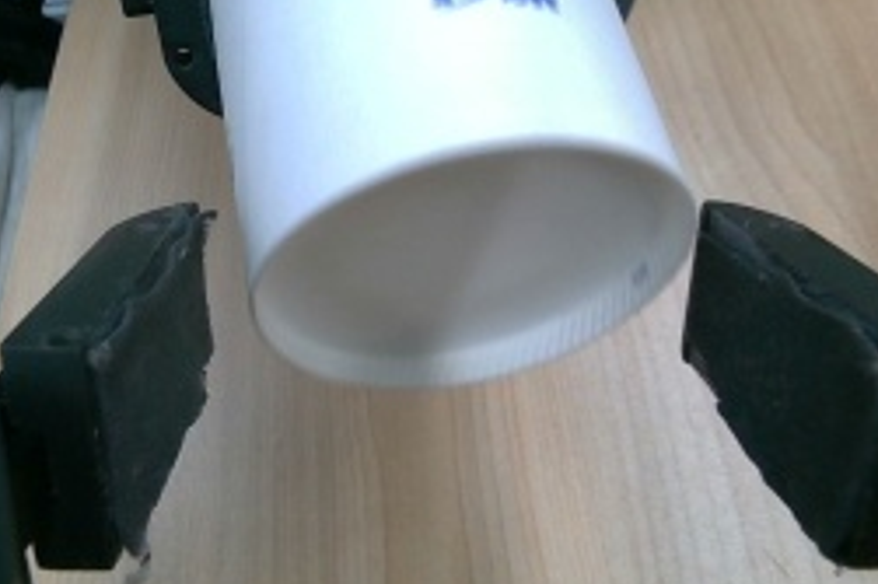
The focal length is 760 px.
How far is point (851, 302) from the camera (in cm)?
7.3
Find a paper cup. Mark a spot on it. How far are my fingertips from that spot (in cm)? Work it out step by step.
Where the fingertips would meet: at (446, 257), depth ≈ 11.2 cm
Paper cup: at (466, 211), depth ≈ 8.7 cm
Ahead = object depth - fingertip depth = 8.7 - 11.2 = -2.5 cm
Right of the fingertips ≈ 0.0 cm
Down from the fingertips ≈ -0.7 cm
Distance = √(ahead² + right² + down²) = √((-2.5)² + 0.0² + (-0.7)²) = 2.6 cm
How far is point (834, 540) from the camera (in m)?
0.07
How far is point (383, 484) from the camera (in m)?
0.19
